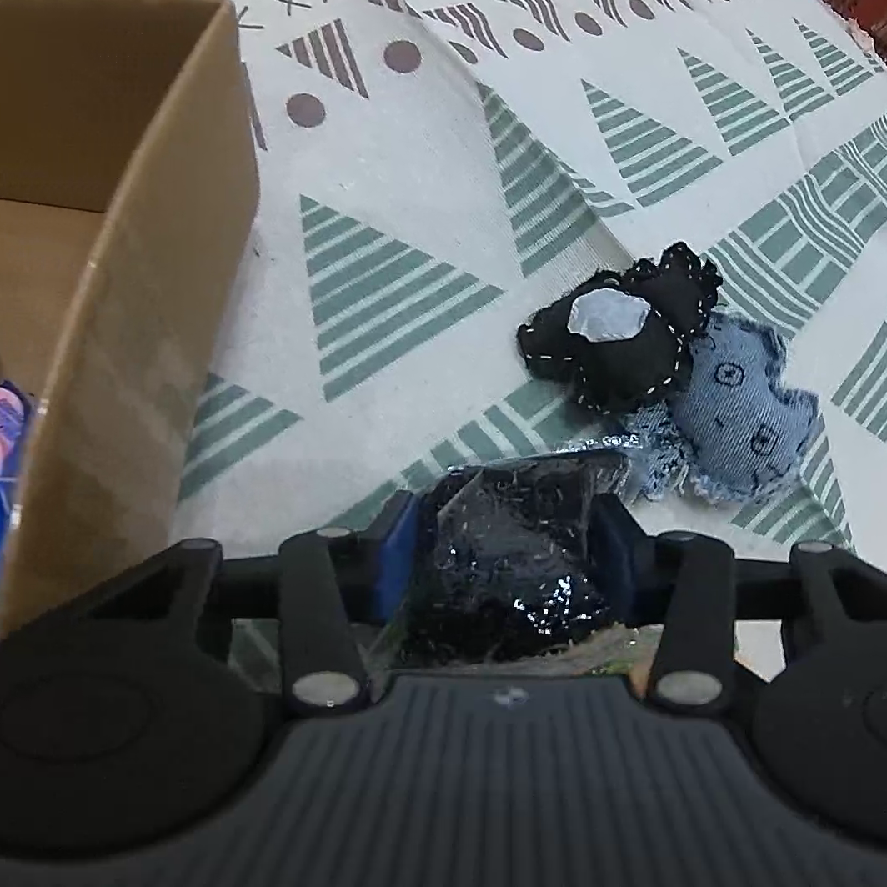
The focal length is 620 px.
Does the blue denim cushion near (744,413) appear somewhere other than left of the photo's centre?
yes
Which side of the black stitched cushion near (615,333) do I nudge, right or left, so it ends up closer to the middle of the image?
right
